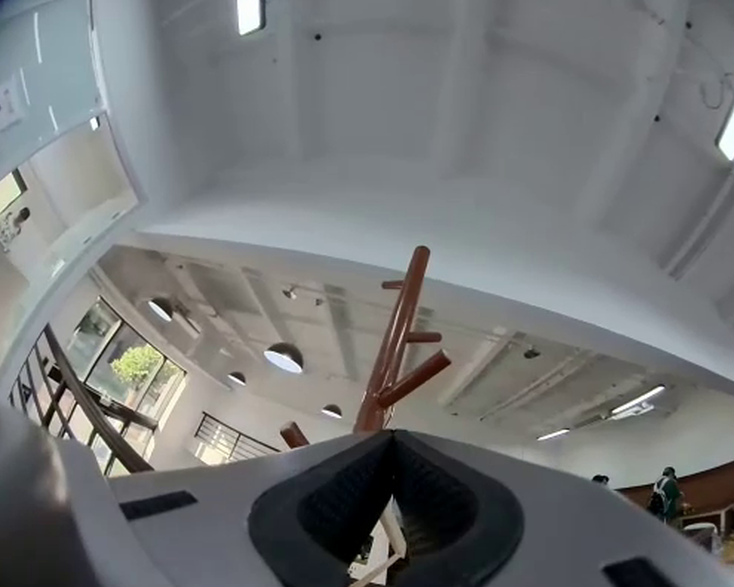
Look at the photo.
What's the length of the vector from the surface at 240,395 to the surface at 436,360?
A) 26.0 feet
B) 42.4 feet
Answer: A
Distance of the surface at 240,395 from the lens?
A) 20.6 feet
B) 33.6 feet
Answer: A
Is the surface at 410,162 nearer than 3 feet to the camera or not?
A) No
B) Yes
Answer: A
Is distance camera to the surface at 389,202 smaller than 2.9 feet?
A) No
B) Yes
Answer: A
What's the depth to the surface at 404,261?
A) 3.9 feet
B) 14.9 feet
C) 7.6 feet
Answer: A
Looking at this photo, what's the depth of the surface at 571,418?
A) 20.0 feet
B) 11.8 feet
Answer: B
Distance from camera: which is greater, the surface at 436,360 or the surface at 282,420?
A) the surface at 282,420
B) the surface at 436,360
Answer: A
